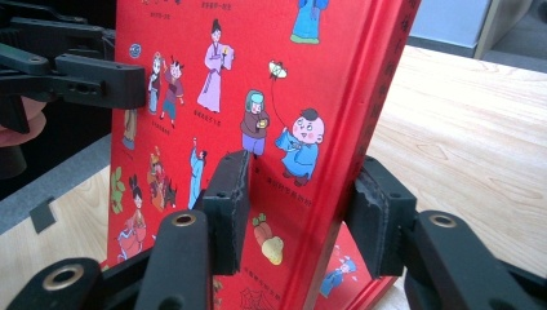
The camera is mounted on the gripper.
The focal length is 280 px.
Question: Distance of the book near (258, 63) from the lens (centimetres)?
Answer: It's 8.8 centimetres away.

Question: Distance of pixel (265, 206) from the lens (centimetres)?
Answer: It's 9.3 centimetres away.

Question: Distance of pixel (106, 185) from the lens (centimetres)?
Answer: It's 34.4 centimetres away.

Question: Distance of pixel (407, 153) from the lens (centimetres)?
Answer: It's 28.8 centimetres away.

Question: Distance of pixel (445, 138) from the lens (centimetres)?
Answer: It's 29.1 centimetres away.

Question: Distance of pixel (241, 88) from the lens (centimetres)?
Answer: It's 9.4 centimetres away.

